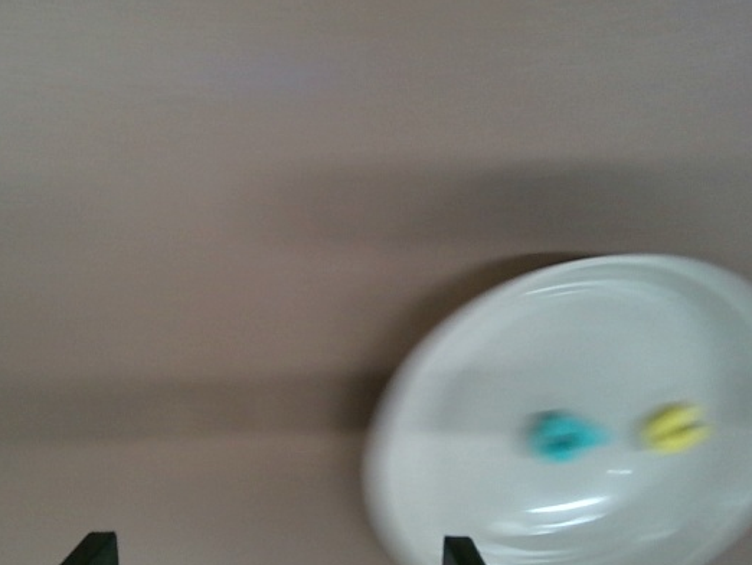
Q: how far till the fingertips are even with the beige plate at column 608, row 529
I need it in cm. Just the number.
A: 12.9
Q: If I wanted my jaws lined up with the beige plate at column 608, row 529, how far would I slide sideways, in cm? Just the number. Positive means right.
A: 16.7
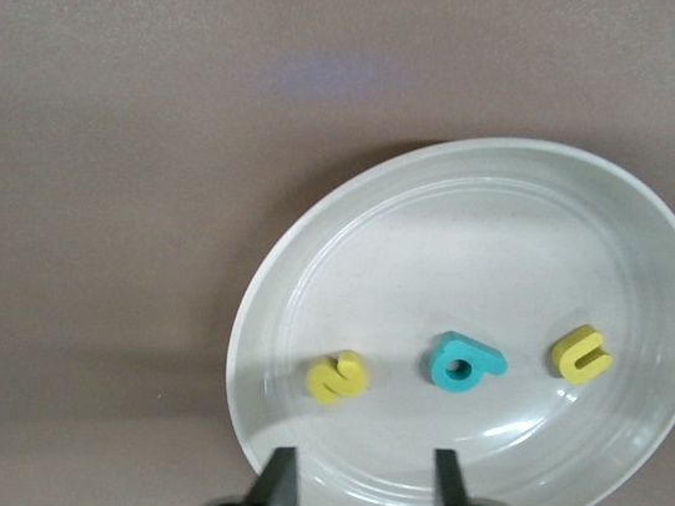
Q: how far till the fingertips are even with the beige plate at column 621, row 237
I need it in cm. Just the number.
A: 3.8
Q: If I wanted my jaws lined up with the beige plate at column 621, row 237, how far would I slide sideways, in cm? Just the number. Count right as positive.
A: 10.0
